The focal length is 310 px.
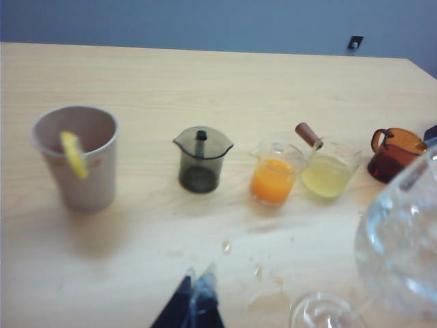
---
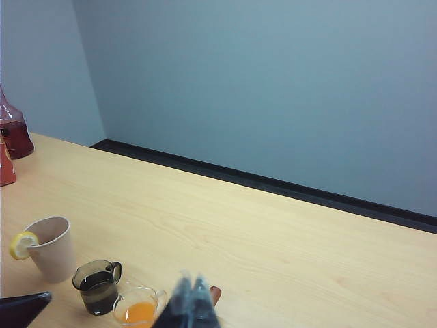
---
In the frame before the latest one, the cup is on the left.
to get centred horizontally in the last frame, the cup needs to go right.
